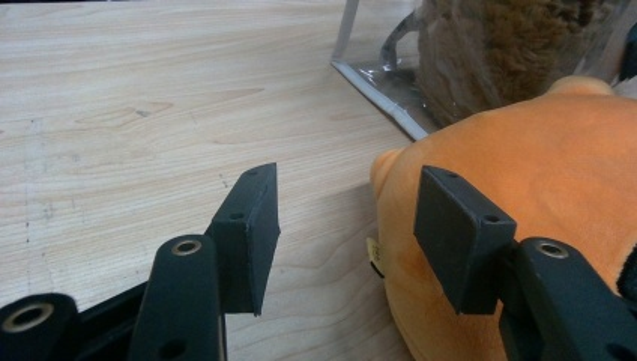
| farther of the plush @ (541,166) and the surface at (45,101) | the surface at (45,101) |
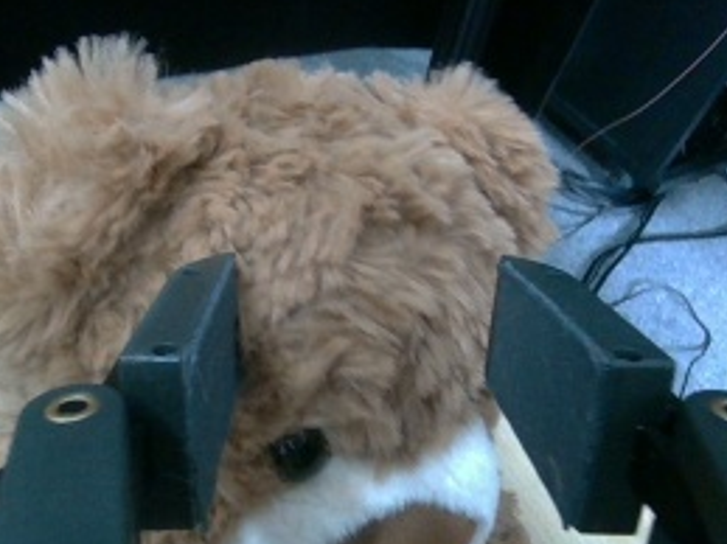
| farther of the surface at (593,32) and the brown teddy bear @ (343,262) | the surface at (593,32) |
